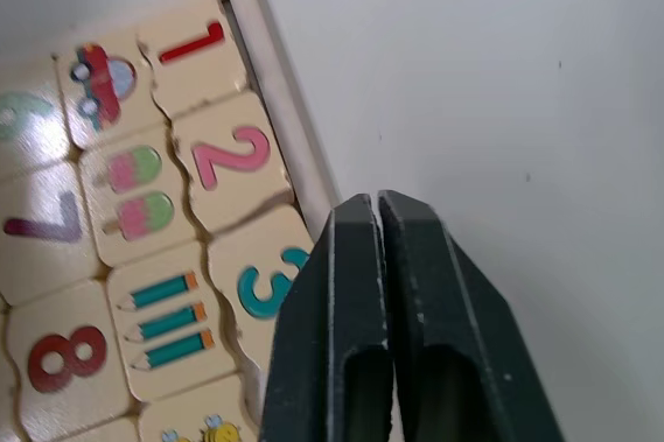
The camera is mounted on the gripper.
[request] Which half of the photo would you search to find the pink numeral, right or left?
[reply] left
[request] If you stood facing the lens, would the pink numeral be on your right compared to the tile at pixel column 62, row 344?
[reply] no
[request] Using the usual image convention with the origin at the top-left corner, which has a greater row index: the pink numeral or the tile at pixel column 62, row 344?
[reply] the tile
